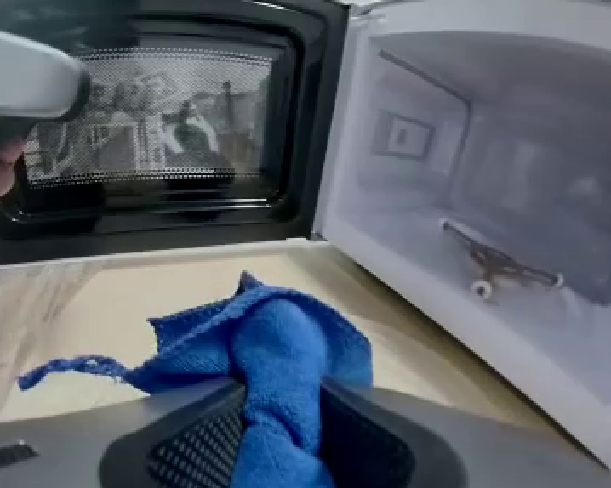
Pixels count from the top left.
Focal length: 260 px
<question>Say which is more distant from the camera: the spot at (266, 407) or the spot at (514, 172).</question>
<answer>spot at (514, 172)</answer>
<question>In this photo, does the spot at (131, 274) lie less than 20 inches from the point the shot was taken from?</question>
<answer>yes</answer>
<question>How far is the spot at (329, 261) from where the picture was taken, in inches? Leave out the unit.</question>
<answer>11.0</answer>
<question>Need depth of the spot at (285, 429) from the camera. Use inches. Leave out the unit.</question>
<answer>3.5</answer>
